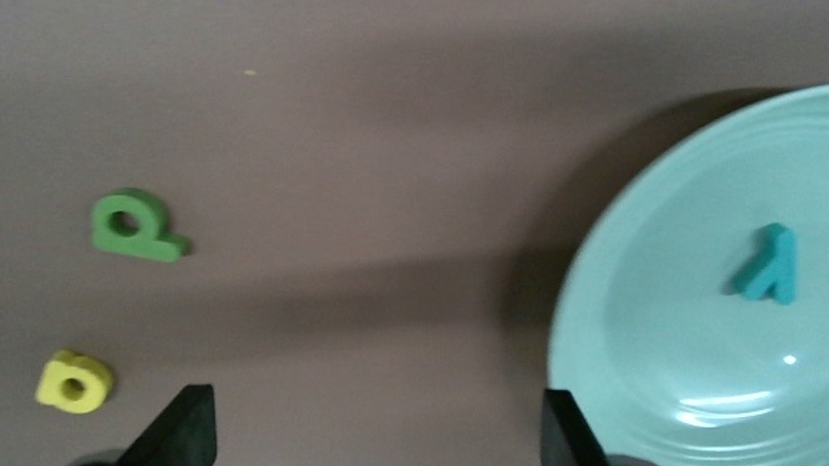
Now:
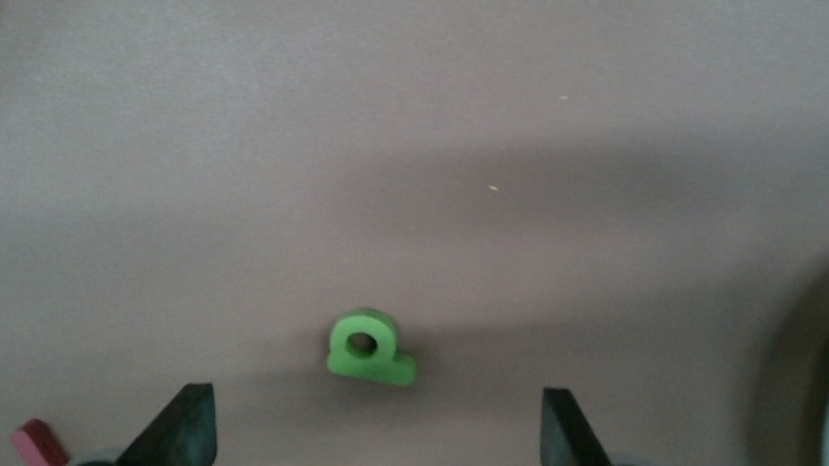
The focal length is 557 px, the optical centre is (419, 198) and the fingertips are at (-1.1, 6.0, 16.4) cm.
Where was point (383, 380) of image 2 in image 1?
[146, 256]
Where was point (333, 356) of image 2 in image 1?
[95, 232]
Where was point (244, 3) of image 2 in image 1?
out of view
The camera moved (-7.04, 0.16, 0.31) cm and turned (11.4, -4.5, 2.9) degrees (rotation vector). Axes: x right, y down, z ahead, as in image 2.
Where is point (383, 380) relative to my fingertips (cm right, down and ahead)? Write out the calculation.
Match in image 1: (146, 256)
Lens distortion: small
Corrected for the turn = (146, 256) rotated by (-11.4, 4.5, -2.9) degrees = (194, 381)
Disparity in x = 194 - 383 = -189 px
Pixels from centre = 194 - 419 = -225 px
Depth = (focal length * move right - pixels from centre * move ahead) / disparity = (557 * (-7.04) - (-225) * 0.31) / (-189) = (-3921.28 - (-69.75)) / (-189) = -3851.53 / (-189) = 20.4 cm
Right of the camera = (x - centre x) * depth / focal length = (383 - 419) * 20.4 / 557 = -1.3 cm
Down from the camera = (y - centre y) * depth / focal length = (380 - 198) * 20.4 / 557 = 6.7 cm
From the fingertips = (right, down, depth) - fingertips = (-1.3, 6.7, 20.4) - (-1.1, 6.0, 16.4) = (-0.2, 0.7, 4.0) cm
Would closing now pinch that exact spot? no
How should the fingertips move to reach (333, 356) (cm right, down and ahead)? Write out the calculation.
Match in image 1: (95, 232)
Lens distortion: small
Corrected for the turn = (95, 232) rotated by (-11.4, 4.5, -2.9) degrees = (146, 358)
Disparity in x = 146 - 333 = -187 px
Pixels from centre = 146 - 419 = -273 px
Depth = (focal length * move right - pixels from centre * move ahead) / disparity = (557 * (-7.04) - (-273) * 0.31) / (-187) = (-3921.28 - (-84.63)) / (-187) = -3836.65 / (-187) = 20.5 cm
Right of the camera = (x - centre x) * depth / focal length = (333 - 419) * 20.5 / 557 = -3.2 cm
Down from the camera = (y - centre y) * depth / focal length = (356 - 198) * 20.5 / 557 = 5.8 cm
From the fingertips = (right, down, depth) - fingertips = (-3.2, 5.8, 20.5) - (-1.1, 6.0, 16.4) = (-2.1, -0.2, 4.1) cm
Would closing now pinch that exact spot? no
